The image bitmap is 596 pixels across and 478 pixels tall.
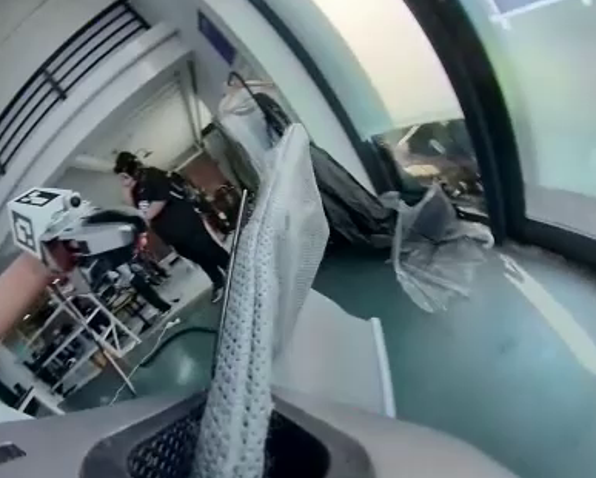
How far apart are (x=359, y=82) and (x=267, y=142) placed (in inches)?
27.17

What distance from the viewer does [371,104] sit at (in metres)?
1.422

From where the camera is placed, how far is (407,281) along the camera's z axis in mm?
1157

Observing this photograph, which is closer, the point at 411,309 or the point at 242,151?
the point at 411,309

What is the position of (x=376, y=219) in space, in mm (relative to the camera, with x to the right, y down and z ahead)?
(471, -117, 1426)

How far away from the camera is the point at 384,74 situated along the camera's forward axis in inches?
46.42

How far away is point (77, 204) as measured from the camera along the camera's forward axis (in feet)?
0.709

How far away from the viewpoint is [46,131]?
5.202ft

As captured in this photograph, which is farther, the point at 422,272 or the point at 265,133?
the point at 265,133

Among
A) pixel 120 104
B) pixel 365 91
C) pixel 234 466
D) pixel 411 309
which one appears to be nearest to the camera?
pixel 234 466

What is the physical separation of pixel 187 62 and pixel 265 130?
1981 mm

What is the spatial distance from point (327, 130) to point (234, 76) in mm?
698

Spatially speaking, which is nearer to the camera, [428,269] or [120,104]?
[428,269]

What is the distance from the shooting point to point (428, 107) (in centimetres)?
114.1

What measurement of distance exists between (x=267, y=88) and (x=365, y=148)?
2.543 ft

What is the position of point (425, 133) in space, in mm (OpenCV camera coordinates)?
(793, -635, 1358)

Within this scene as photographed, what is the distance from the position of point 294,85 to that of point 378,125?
601 millimetres

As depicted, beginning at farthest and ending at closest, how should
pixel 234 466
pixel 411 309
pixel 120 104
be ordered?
pixel 120 104 > pixel 411 309 > pixel 234 466

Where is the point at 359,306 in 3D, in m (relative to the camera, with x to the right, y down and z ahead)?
(0.329, 0.341, 1.207)

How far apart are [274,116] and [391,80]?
686 millimetres

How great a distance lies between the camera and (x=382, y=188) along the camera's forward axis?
5.649ft

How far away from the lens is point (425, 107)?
1.158m

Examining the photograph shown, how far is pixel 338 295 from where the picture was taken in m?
1.357
